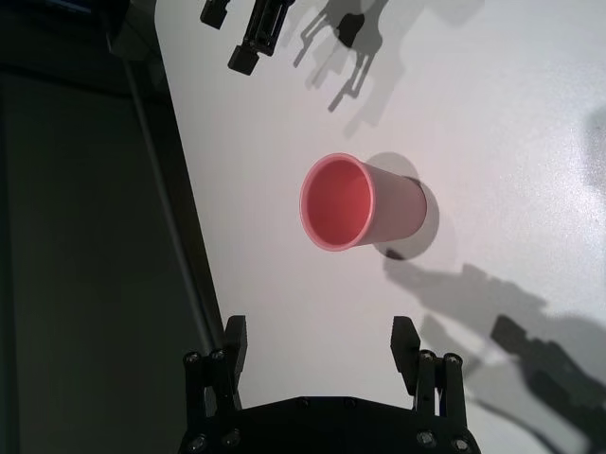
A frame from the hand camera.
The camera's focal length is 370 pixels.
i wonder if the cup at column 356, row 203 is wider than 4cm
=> yes
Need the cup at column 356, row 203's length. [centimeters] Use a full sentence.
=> The longest visible dimension of the cup at column 356, row 203 is 9.6cm.
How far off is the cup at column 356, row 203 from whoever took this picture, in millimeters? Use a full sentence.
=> Relative to the camera, the cup at column 356, row 203 sits at a depth of 304mm.
